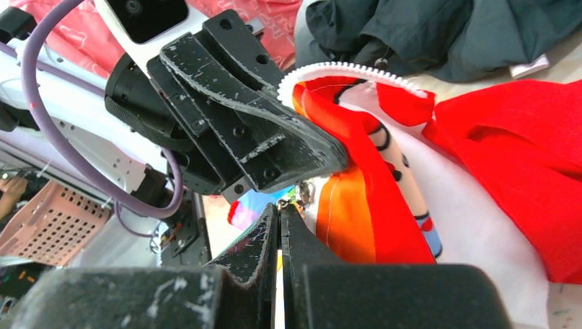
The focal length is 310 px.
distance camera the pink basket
85.1 centimeters
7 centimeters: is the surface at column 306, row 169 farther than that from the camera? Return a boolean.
True
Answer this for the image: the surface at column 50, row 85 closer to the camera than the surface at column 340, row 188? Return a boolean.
False
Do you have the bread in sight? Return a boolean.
False
